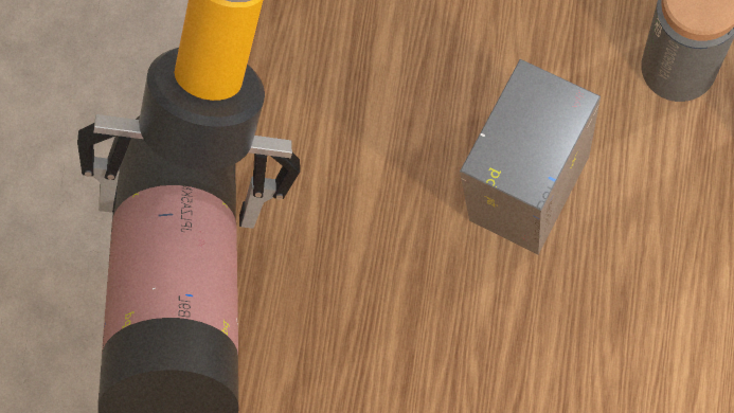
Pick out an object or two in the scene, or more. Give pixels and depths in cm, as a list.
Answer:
- bottle (171, 304): 77.5 cm
- box (529, 156): 81.4 cm
- jar (692, 30): 82.8 cm

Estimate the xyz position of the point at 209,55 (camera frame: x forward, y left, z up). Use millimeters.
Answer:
(736, 95, 91)

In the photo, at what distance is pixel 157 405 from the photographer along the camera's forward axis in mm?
767

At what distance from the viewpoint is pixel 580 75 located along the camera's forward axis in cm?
98.1

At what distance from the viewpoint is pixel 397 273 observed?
0.962 metres

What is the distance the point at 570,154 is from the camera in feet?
2.663

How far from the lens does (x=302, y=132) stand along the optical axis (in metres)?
0.999

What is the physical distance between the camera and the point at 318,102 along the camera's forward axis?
1.004 meters

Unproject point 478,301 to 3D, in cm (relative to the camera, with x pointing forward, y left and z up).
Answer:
(94.8, -8.7, -7.4)

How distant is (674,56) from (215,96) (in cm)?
33.9

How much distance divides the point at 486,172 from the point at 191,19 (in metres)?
0.223

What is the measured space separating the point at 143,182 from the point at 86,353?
107.0 cm

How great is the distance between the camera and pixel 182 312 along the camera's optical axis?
2.534 ft

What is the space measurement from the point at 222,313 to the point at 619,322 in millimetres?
319

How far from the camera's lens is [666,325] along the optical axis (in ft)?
3.037
